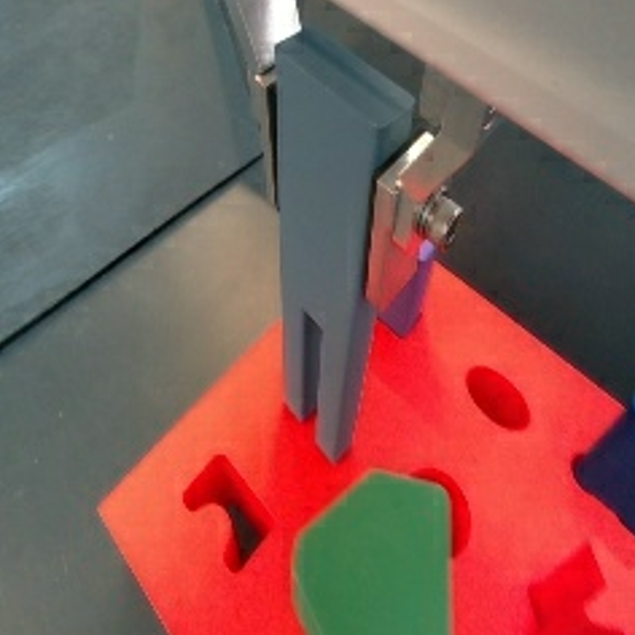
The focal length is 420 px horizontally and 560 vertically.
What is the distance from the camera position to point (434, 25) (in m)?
0.075

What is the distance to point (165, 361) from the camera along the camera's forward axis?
30.6cm

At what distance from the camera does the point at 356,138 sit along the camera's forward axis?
105 millimetres

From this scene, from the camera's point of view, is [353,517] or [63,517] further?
[63,517]

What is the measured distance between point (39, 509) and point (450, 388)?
0.251m

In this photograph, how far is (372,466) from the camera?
0.219 m

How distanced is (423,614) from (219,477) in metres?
0.156

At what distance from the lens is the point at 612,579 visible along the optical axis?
14.8 cm

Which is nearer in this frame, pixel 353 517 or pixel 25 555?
pixel 353 517

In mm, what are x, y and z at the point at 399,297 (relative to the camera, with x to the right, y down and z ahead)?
(48, -9, 247)

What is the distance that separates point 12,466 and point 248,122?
29.9cm

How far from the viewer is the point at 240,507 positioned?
24.4cm

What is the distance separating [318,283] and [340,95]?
0.185ft

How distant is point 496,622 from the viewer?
7.30 inches

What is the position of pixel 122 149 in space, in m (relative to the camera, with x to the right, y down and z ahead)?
(-0.166, -0.108, 0.355)

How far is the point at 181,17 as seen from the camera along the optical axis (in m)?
0.391

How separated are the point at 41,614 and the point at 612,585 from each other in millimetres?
267

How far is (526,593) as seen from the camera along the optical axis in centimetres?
19.2

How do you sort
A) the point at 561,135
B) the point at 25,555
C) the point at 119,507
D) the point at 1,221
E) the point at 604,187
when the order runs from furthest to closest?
the point at 1,221 → the point at 604,187 → the point at 25,555 → the point at 119,507 → the point at 561,135

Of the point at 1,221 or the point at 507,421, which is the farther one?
the point at 1,221

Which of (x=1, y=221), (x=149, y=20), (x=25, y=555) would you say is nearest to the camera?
(x=25, y=555)

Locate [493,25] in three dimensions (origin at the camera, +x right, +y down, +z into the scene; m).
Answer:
(0.029, -0.036, 0.068)

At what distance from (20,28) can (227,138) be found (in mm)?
171
